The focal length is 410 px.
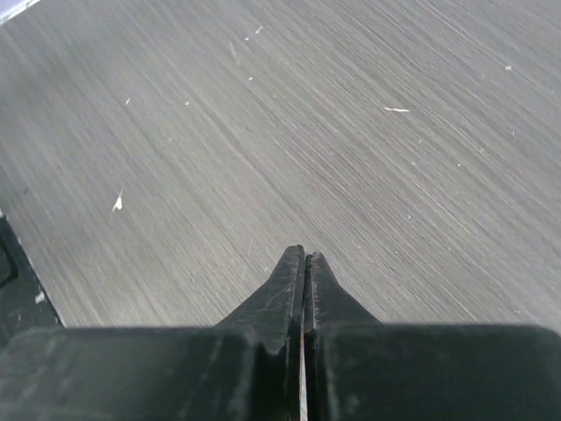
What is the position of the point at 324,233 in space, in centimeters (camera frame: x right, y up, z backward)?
(4.1, -2.1, -36.9)

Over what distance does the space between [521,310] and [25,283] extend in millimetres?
446

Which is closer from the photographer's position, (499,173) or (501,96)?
(499,173)

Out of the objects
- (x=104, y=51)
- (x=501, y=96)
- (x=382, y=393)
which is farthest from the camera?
(x=104, y=51)

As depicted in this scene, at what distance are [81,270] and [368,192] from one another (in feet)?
0.916

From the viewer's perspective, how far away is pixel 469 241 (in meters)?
0.343

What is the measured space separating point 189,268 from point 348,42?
288 mm

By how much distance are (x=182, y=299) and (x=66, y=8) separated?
0.410 metres

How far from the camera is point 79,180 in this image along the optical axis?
17.08 inches

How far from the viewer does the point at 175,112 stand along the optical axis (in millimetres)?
443

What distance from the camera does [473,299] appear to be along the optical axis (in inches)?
12.85

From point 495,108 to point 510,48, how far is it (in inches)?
2.98

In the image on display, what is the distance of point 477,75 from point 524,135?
0.261 ft

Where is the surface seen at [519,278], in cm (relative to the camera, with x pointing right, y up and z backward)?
(20.1, -5.7, -32.5)

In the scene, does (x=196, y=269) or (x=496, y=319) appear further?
(x=196, y=269)

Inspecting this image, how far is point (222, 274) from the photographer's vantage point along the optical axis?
37.2 centimetres

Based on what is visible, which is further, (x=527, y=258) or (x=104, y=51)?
(x=104, y=51)

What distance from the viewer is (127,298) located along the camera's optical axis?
14.96 inches

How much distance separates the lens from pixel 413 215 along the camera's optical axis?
1.182ft

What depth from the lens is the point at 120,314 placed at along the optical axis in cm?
37.6

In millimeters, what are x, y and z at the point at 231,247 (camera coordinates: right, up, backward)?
(-44, -34, -380)

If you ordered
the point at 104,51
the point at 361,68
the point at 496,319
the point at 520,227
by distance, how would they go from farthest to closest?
the point at 104,51 > the point at 361,68 > the point at 520,227 > the point at 496,319

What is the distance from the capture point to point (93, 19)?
51.4 cm
